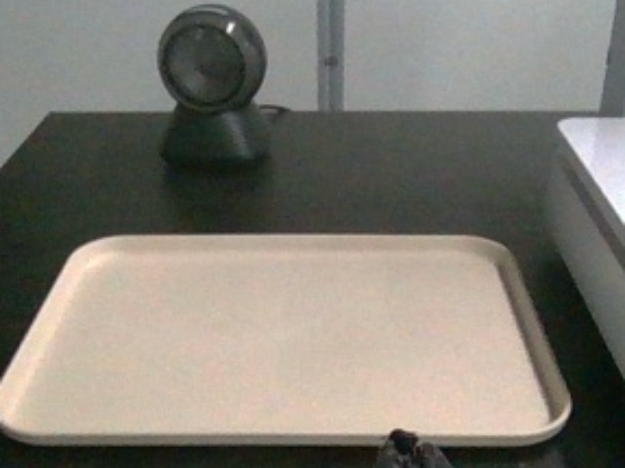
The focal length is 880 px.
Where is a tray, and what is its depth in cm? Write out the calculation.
Pixel: (164, 338)
Opposite edges: (25, 340), (545, 340)
Apparent size = 545 − 25 = 520 px
Actual size ≈ 29.7 cm
Distance = focal length × actual size ÷ apparent size = 880 × 29.7 ÷ 520 = 50.3 cm
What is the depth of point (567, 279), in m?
0.58
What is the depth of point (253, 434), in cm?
43.1
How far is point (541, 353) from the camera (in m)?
0.49
